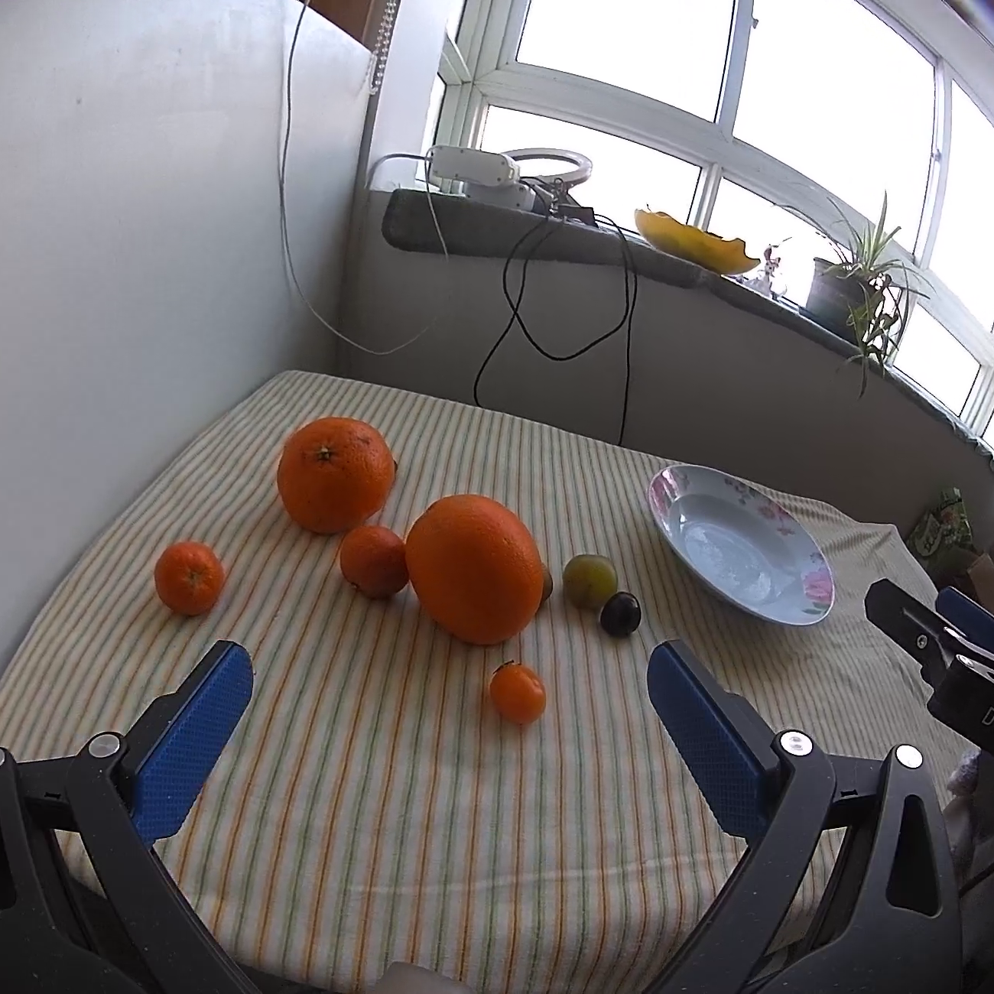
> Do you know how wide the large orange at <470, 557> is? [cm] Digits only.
7.2
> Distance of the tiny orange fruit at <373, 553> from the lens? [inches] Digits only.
9.2
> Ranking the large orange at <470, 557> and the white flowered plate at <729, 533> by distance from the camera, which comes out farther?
white flowered plate
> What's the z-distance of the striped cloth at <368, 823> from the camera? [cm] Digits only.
15.1
